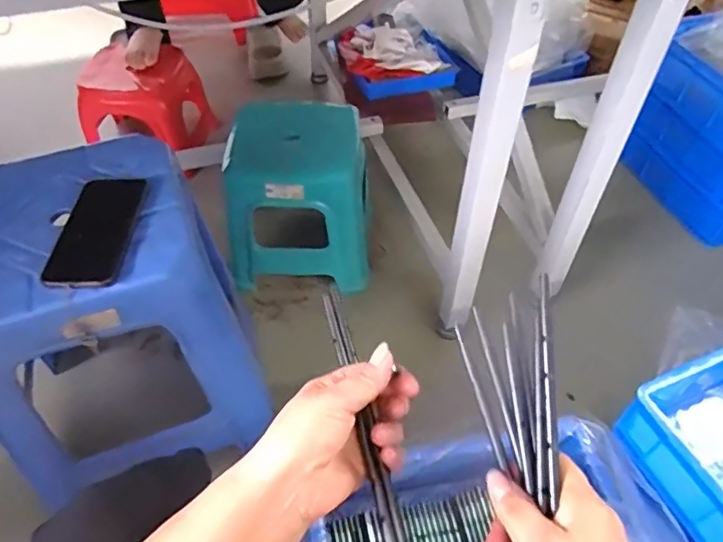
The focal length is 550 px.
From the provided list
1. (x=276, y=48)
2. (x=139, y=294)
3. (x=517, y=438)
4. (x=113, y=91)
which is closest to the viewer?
(x=517, y=438)

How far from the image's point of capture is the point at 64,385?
1.009 metres

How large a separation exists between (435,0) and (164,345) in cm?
110.9

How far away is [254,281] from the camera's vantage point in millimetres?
1113

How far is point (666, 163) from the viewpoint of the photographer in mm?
1159

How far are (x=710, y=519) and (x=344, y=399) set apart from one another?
0.590 metres

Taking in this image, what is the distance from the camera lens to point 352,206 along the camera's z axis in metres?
1.018

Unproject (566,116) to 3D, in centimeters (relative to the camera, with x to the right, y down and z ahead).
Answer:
(54.3, -40.9, 146.5)

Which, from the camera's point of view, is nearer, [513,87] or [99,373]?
[513,87]

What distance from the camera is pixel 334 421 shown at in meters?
0.363

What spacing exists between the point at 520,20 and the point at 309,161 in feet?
1.459

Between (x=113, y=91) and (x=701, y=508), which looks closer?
(x=701, y=508)

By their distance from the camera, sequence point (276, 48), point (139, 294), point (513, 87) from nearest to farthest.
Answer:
point (139, 294)
point (513, 87)
point (276, 48)

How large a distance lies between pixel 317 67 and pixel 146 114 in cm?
58.0

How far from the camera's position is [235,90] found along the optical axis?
1.706 meters

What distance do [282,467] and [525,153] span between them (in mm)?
807

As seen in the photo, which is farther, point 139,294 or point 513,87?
point 513,87

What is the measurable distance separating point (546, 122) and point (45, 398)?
52.95 inches

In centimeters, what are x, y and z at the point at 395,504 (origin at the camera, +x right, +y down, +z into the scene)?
(4.8, 32.2, 76.4)

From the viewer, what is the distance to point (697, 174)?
115.0 cm

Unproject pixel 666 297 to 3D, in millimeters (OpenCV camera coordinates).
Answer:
(797, 68, 1445)

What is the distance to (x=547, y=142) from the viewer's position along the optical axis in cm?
151.8

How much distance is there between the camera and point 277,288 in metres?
1.129
